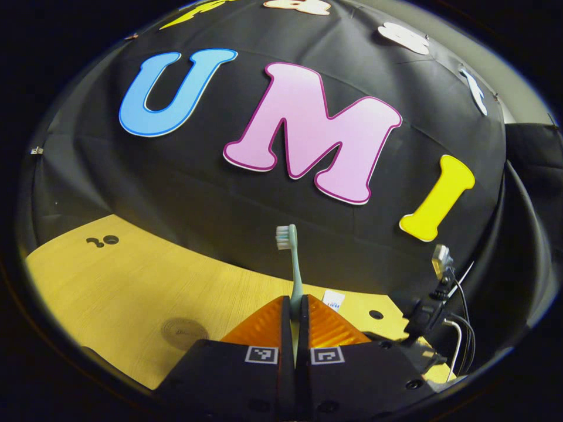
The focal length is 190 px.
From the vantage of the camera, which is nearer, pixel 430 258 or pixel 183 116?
pixel 183 116

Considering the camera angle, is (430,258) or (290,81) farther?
(430,258)

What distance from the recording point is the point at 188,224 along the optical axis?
48.5cm

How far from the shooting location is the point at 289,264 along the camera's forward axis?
0.53 meters

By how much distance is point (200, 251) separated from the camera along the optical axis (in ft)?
1.73

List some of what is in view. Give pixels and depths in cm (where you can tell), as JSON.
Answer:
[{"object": "toothpaste tube", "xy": [332, 300], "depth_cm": 50.1}, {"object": "wooden table", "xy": [115, 281]}, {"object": "pale green toothbrush", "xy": [297, 276], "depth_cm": 14.4}, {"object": "round coaster", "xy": [184, 333], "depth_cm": 23.8}]

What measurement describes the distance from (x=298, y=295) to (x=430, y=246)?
0.64 m

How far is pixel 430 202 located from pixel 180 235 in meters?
0.77

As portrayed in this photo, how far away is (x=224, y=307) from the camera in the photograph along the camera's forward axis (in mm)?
357

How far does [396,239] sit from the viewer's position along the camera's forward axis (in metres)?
0.49

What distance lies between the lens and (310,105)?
36.2 centimetres

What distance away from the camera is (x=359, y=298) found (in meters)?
0.55

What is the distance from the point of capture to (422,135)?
382 millimetres

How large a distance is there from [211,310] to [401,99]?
0.76 m

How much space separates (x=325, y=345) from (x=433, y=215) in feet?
1.98

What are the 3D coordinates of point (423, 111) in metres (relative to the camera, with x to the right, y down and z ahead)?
(0.404, -0.339, 0.353)

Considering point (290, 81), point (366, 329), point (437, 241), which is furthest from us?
point (437, 241)

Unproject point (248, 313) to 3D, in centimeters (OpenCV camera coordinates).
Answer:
(-7.8, 26.2, 36.3)
